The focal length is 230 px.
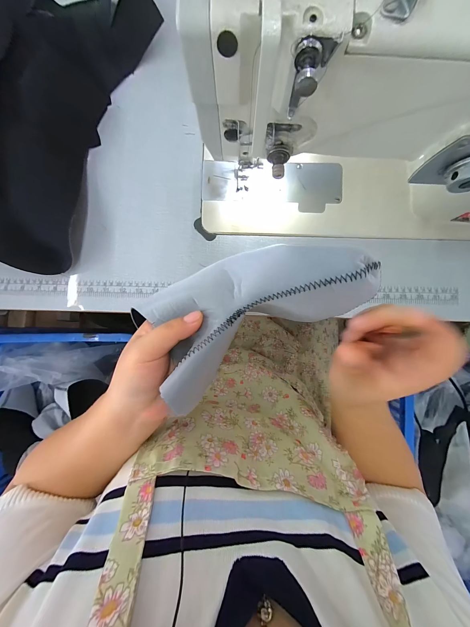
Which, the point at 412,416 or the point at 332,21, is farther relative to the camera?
the point at 412,416

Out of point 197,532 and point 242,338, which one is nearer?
point 197,532

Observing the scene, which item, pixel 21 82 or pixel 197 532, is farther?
pixel 21 82

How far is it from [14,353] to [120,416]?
51.8cm

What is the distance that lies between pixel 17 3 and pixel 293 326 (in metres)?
0.653

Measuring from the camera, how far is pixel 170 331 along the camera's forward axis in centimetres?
19.4

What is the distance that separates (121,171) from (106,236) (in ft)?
0.352

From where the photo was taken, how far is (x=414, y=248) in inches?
14.37

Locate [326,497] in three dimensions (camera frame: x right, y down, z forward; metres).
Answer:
(0.082, 0.165, 0.209)

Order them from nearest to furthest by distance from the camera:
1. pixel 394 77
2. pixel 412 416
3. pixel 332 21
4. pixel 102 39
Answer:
pixel 332 21 → pixel 394 77 → pixel 102 39 → pixel 412 416

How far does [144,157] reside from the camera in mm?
374

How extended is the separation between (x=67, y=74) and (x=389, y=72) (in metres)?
0.406

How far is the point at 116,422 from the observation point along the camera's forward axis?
0.205 meters

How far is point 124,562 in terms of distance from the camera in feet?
0.499

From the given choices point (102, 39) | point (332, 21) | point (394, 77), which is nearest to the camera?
point (332, 21)

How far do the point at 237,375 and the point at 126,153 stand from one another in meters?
0.399

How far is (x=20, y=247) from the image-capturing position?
0.321 meters

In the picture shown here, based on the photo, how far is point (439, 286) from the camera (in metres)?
0.366

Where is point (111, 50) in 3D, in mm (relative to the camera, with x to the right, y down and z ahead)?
(-196, -417, 370)

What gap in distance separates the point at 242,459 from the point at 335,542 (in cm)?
9.3

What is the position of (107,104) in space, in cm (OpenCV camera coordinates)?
(-20.4, -33.3, 37.2)

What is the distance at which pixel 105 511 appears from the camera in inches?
7.32

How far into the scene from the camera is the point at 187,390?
19.1cm
